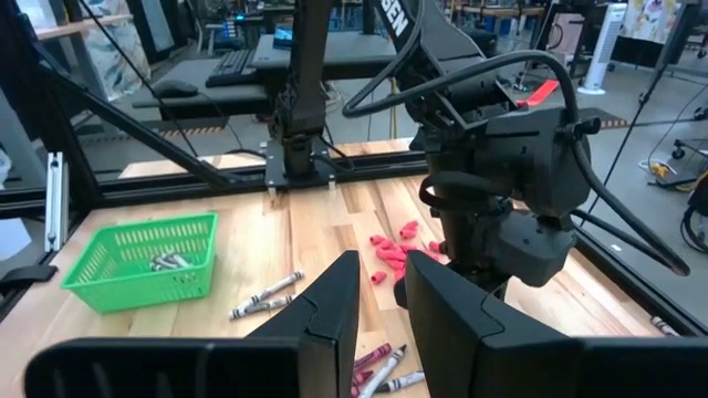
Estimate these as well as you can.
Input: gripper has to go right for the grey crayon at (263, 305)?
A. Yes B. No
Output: B. No
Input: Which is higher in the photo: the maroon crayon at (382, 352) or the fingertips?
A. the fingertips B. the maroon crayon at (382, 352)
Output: A. the fingertips
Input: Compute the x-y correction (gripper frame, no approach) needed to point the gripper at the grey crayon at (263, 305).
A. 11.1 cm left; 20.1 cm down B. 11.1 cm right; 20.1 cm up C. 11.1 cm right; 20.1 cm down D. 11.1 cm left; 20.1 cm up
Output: A. 11.1 cm left; 20.1 cm down
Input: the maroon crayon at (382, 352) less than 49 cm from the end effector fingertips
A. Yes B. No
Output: A. Yes
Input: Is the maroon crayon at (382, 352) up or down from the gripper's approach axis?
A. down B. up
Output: A. down
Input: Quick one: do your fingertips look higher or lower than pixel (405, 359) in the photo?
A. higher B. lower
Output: A. higher
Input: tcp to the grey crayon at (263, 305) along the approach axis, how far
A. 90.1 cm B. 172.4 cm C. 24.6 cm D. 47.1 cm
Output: C. 24.6 cm
